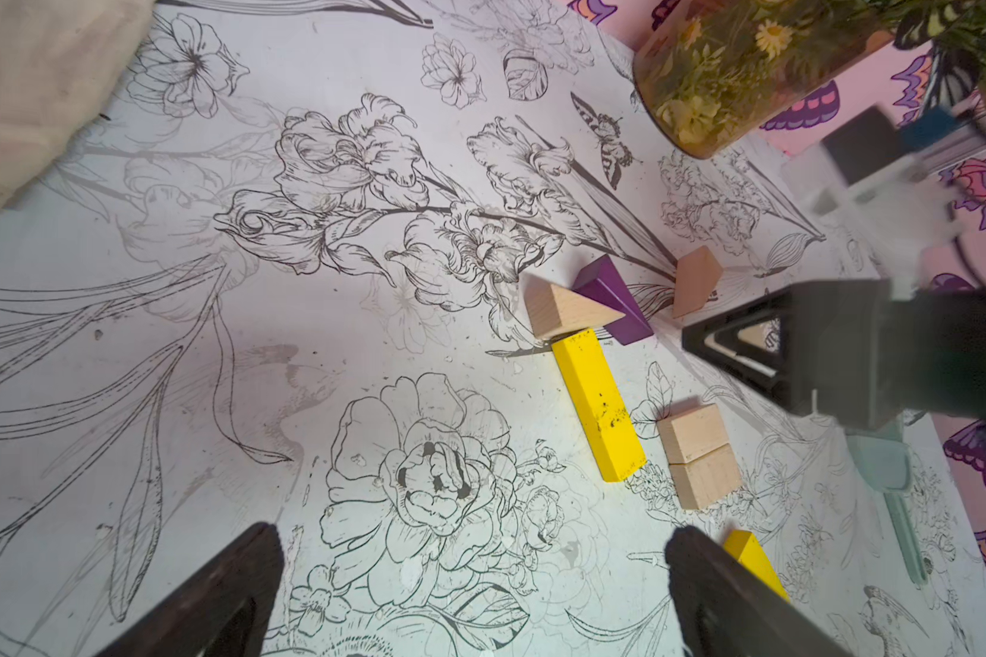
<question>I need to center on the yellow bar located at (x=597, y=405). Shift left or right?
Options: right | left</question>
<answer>right</answer>
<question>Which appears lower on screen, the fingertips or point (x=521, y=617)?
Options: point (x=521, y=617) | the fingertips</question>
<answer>point (x=521, y=617)</answer>
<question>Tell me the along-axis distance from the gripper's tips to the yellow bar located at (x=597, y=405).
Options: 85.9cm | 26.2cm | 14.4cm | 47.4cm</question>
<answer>14.4cm</answer>
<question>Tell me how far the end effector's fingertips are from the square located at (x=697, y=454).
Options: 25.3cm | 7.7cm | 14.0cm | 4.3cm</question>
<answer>25.3cm</answer>
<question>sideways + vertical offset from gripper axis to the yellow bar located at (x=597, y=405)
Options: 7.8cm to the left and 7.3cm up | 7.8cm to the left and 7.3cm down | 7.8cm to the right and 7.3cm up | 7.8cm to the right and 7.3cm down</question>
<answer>7.8cm to the right and 7.3cm down</answer>
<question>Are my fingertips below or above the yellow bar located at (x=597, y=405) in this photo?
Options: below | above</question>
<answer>below</answer>
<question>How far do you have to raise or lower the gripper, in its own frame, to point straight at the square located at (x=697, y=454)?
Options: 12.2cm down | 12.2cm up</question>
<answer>12.2cm down</answer>
